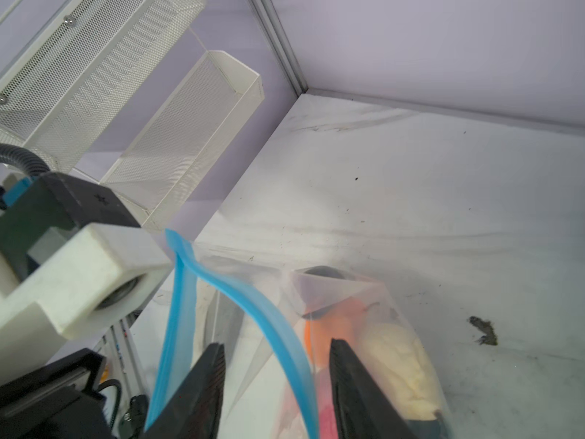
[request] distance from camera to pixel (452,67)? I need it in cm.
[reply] ~40.6cm
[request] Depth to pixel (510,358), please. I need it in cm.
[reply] ~28.9cm
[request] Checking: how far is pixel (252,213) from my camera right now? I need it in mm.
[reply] ~549mm
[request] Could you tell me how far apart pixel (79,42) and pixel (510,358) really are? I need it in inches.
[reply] ~26.9in
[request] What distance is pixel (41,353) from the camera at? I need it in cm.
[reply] ~9.4cm
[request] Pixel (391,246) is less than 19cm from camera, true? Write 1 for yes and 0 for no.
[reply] 0
